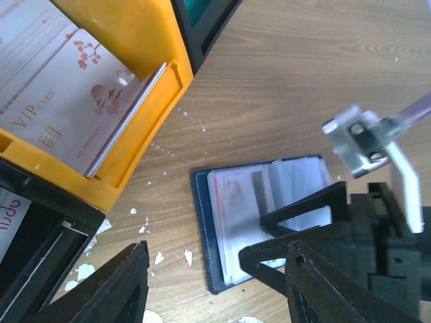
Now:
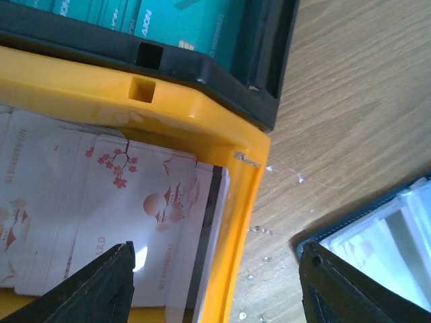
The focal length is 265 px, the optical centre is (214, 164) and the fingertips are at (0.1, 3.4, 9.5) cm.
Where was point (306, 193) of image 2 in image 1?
[205, 140]
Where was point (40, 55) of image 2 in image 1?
out of view
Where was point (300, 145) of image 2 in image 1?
[209, 108]
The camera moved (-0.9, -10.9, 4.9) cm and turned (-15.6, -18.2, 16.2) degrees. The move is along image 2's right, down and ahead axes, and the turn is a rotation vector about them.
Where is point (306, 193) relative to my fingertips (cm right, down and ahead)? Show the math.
Match in image 1: (205, 140)
Lens distortion: small
With the camera's turn undone = (205, 140) rotated by (15.6, 18.2, -16.2) degrees = (275, 53)
Shift in y = 53 − 193 = -140 px
Pixels from centre = 53 − 164 = -111 px
Depth = (focal length × move down − pixels from centre × move ahead) / shift = (265 × (-10.9) − (-111) × 4.9) / (-140) = (-2888.5 − (-543.9)) / (-140) = -2344.6 / (-140) = 16.7 cm
Right of the camera = (x − centre x) × depth / focal length = (306 − 214) × 16.7 / 265 = 5.8 cm
Down from the camera = (y − centre y) × depth / focal length = (193 − 164) × 16.7 / 265 = 1.8 cm
Offset = (right, down, depth) − fingertips = (5.8, 1.8, 16.7) − (0.1, 3.4, 9.5) = (5.7, -1.6, 7.2) cm
Would closing now pinch that exact spot? no
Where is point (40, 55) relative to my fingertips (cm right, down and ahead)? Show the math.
Match in image 1: out of view, so can't triangulate
Depth by eye ≈ 7.6 cm
Right of the camera = (x − centre x) × depth / focal length = (40 − 214) × 7.6 / 265 = -5.0 cm
Down from the camera = (y − centre y) × depth / focal length = (55 − 164) × 7.6 / 265 = -3.1 cm
Offset = (right, down, depth) − fingertips = (-5.0, -3.1, 7.6) − (0.1, 3.4, 9.5) = (-5.1, -6.5, -1.9) cm
Would closing now pinch that exact spot? no
